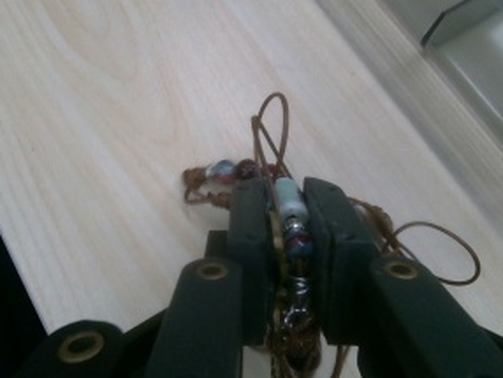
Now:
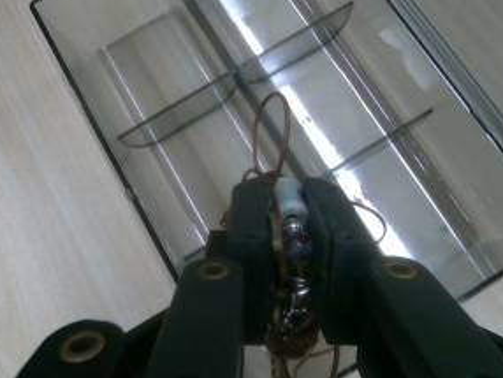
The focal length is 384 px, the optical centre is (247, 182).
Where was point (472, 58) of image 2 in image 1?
out of view
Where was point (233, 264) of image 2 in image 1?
on the gripper
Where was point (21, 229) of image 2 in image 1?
[182, 32]
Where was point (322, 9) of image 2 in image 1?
out of view
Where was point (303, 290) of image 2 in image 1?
moved
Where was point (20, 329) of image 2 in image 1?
[190, 147]
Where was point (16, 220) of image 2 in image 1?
[174, 23]
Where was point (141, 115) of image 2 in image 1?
out of view
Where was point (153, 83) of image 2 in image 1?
out of view
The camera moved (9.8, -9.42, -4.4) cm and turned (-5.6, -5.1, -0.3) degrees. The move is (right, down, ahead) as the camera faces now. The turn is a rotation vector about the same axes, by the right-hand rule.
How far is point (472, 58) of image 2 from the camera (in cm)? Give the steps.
In image 1: out of view, so can't triangulate
Depth ≈ 18.5 cm
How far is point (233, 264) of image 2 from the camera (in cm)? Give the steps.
In image 1: it moves with the camera, so can't triangulate
Depth ≈ 7.2 cm
